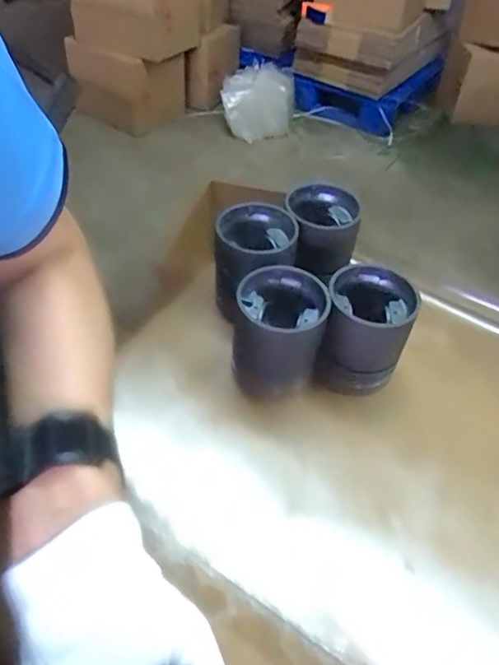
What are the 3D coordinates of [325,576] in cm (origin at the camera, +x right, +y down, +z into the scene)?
(6.5, 21.0, 45.9)

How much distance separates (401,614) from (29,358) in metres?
0.354

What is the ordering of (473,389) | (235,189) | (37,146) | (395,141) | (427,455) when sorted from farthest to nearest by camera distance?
1. (395,141)
2. (235,189)
3. (473,389)
4. (427,455)
5. (37,146)

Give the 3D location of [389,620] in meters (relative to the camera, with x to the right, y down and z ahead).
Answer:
(0.114, 0.234, 0.432)

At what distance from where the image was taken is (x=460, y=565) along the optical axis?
46.8 centimetres

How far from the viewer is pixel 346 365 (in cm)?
55.1

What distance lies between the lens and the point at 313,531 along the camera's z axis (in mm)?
485

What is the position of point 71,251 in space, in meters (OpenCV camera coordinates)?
(-0.125, -0.057, 0.374)

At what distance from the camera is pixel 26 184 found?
12.34 inches

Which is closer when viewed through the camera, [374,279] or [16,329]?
[16,329]

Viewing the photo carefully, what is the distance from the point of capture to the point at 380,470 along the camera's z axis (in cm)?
52.9

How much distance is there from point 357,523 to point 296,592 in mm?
83

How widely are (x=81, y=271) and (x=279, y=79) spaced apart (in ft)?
8.671

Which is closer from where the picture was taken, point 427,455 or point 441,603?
point 441,603

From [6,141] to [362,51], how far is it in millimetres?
2666

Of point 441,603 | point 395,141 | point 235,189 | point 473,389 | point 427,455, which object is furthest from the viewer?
point 395,141

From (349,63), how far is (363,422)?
2521 mm

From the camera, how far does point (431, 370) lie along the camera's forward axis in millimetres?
633

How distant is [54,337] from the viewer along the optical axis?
0.347m

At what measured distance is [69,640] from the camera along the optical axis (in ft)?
0.825

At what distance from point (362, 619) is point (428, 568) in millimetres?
76

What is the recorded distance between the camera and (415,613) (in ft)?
1.429

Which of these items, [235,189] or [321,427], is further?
[235,189]
